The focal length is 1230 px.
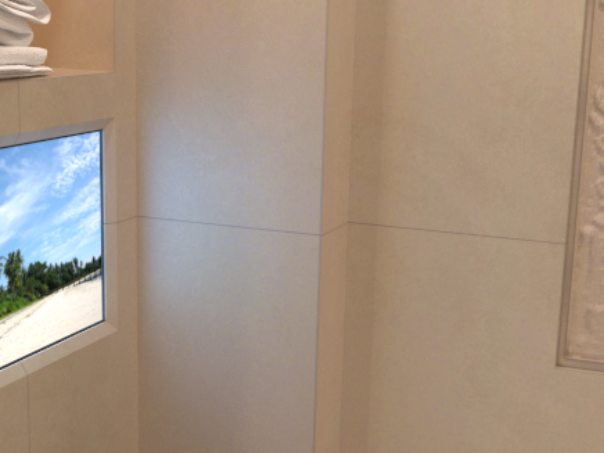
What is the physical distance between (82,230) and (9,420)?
38 cm

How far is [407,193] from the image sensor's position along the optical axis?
233cm

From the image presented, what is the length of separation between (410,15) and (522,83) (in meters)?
0.24

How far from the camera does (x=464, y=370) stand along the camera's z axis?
7.72 feet

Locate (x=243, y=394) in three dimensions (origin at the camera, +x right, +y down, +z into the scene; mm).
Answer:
(-113, 323, 2360)

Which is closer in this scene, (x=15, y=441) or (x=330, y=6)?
(x=15, y=441)

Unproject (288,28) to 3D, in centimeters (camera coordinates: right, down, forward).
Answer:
(-2, -35, 220)

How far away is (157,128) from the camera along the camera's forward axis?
233 cm

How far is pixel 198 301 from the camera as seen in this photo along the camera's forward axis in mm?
2361

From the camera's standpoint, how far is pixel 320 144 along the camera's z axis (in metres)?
2.22

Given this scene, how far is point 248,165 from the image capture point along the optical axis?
2.28 meters

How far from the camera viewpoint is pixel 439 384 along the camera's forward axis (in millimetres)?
2373

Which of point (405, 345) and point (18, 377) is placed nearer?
point (18, 377)

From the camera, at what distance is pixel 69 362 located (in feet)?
7.18

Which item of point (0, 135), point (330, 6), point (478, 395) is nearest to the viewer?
point (0, 135)

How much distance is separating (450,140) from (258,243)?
41 centimetres

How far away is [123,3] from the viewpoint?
2266mm

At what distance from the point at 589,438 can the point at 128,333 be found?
0.91 m

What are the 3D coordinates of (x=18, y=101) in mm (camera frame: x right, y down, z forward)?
(-441, -193, 1979)

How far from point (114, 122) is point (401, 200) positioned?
55 cm

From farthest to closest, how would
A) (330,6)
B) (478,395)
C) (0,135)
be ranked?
(478,395) > (330,6) > (0,135)

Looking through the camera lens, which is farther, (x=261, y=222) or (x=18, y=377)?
(x=261, y=222)

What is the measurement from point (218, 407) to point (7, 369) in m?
0.49
